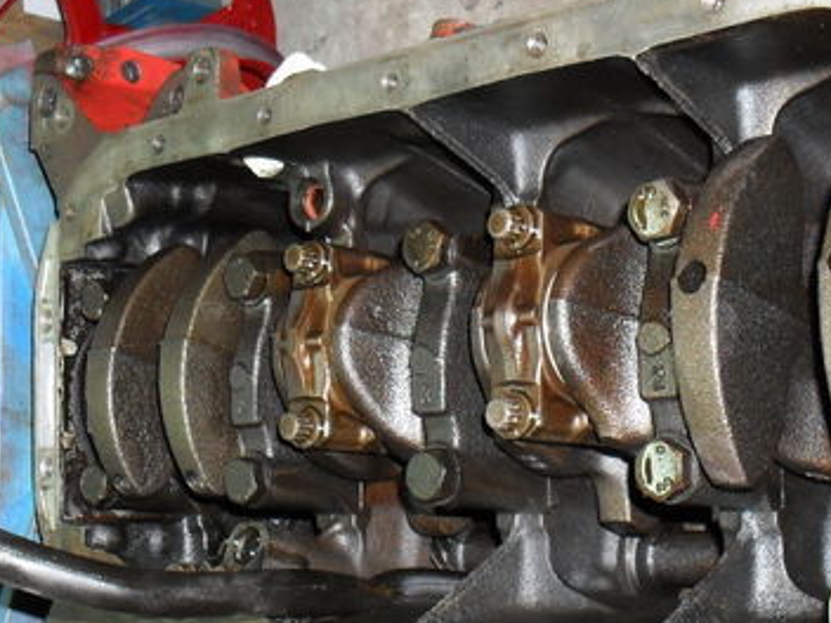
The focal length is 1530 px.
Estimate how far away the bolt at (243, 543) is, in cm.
69.0
